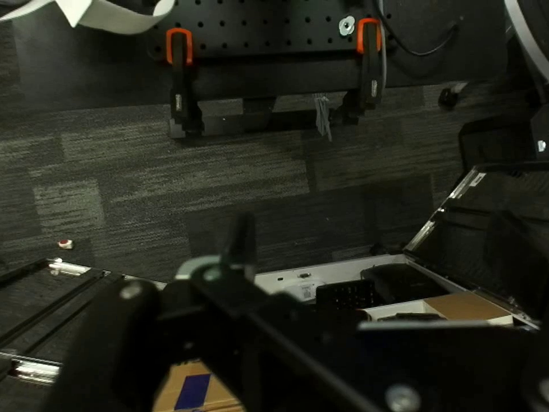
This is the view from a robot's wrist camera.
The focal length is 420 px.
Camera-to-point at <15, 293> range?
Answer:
1090 millimetres
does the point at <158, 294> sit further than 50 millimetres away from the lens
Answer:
yes
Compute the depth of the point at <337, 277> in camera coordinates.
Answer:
1385 millimetres
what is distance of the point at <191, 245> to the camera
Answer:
1555 millimetres
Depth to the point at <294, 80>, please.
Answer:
556 millimetres
